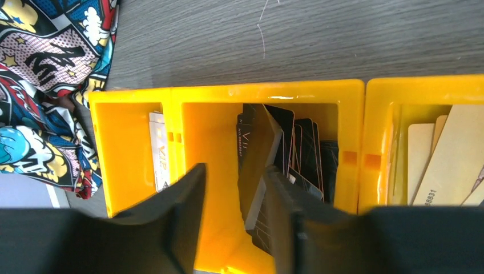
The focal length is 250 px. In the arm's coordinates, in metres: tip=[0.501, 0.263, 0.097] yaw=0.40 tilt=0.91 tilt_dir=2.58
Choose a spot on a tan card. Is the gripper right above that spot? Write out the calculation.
Tan card: at (456, 162)
Going straight down, the gripper lands at: (271, 155)
Gap right in the image ≈ 0.108 m
Gap up in the image ≈ 0.008 m (as if seen from straight overhead; perspective puts the point's pixel below the landing spot)
Image right, in the arm's axes = (cos(yaw), sin(yaw)) = (cos(0.40), sin(0.40)) = (0.921, 0.389)
Image up, in the arm's axes = (-sin(yaw), cos(yaw)) = (-0.389, 0.921)
Move = gap right × image right + gap up × image up = 0.108 × (0.921, 0.389) + 0.008 × (-0.389, 0.921) = (0.096, 0.049) m
Goal = tip + move = (0.501, 0.263) + (0.096, 0.049) = (0.597, 0.312) m
Distance to move = √(0.096² + 0.049²) = 0.108 m
Lined up (within 0.02 m)? 0.108 ≥ 0.02, so no
